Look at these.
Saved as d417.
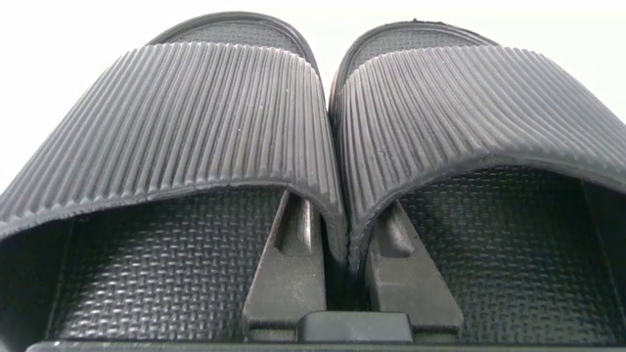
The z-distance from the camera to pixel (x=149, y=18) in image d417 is 329 millimetres.
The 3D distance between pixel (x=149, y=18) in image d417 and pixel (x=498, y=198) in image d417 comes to 364 millimetres.
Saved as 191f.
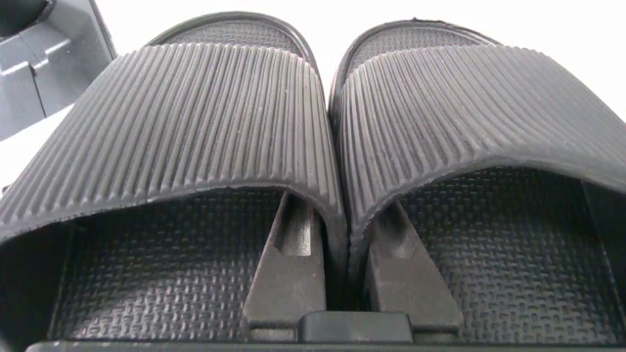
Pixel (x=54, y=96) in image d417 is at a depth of 274 millimetres.
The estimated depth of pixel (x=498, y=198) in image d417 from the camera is 104 millimetres.
